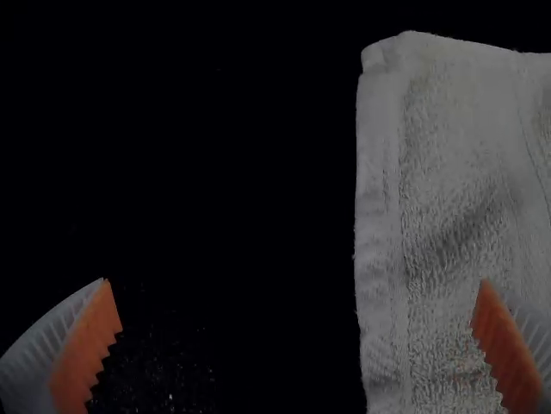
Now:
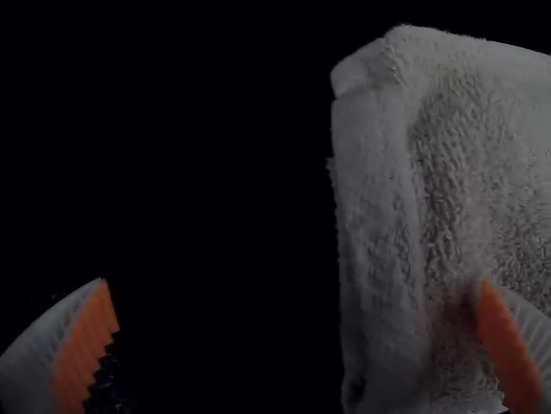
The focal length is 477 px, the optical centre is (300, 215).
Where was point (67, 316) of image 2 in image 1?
on the gripper
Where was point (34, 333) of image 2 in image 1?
on the gripper
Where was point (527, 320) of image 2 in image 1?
on the gripper
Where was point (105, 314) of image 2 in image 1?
on the gripper
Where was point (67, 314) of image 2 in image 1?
on the gripper
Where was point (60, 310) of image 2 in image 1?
on the gripper
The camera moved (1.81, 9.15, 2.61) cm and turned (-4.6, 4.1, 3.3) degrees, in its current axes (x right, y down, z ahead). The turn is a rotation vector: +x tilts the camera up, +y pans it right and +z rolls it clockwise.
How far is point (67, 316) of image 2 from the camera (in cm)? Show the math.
Same point in image 1: it moves with the camera, so can't triangulate
Depth by eye ≈ 10.0 cm
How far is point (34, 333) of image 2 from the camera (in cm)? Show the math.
Same point in image 1: it moves with the camera, so can't triangulate
Depth by eye ≈ 9.2 cm
